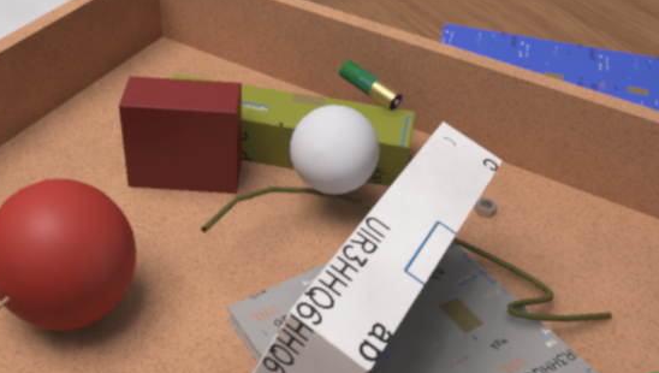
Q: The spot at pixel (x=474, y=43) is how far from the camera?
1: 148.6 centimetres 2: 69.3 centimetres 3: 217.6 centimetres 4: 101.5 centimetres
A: 2
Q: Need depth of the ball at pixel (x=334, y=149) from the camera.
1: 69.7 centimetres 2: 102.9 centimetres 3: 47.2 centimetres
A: 3
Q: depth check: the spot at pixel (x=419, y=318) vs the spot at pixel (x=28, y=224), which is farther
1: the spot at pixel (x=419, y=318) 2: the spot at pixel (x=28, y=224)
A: 1
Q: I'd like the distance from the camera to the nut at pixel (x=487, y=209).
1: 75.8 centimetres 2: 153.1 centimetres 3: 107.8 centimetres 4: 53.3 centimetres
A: 4
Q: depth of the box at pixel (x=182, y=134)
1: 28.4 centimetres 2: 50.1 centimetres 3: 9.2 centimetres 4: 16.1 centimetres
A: 2
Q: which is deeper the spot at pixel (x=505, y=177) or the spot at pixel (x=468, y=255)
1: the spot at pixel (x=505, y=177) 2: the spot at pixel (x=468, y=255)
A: 1
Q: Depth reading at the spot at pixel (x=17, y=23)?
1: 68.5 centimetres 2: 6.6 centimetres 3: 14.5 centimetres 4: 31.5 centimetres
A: 1
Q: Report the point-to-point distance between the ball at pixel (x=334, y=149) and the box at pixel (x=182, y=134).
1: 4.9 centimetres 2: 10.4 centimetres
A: 2
